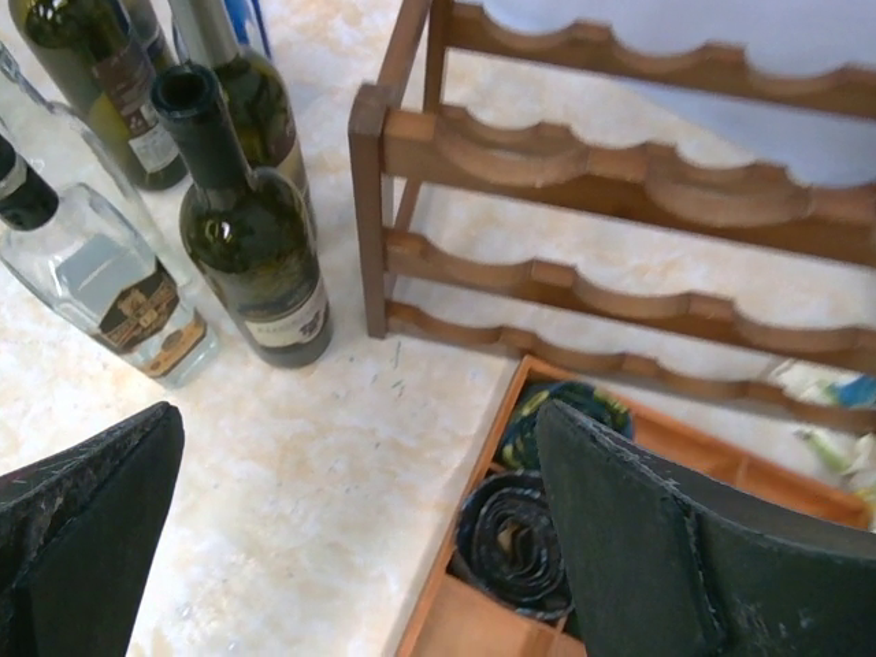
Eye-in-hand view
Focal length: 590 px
Suppose the planner mirrors the frame horizontally. Which side, left or right, holds the labelled wine bottle located at x=78, y=33? Answer: right
Going by the picture, should the labelled wine bottle located at x=78, y=33 be shifted right or left to make it less off-centre? Answer: right
